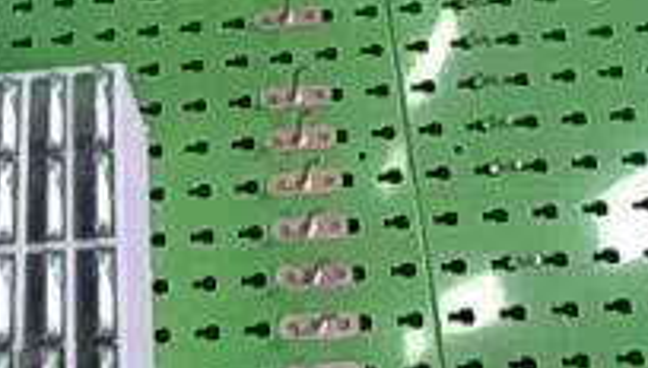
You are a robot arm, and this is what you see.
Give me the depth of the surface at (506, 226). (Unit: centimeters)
73.3 cm
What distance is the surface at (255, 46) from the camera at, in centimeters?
77.7 cm
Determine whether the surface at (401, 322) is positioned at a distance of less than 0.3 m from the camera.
no
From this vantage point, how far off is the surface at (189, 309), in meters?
0.674 m
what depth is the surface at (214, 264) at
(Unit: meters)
0.691 m
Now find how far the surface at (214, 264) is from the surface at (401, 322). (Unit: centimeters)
19.3 cm
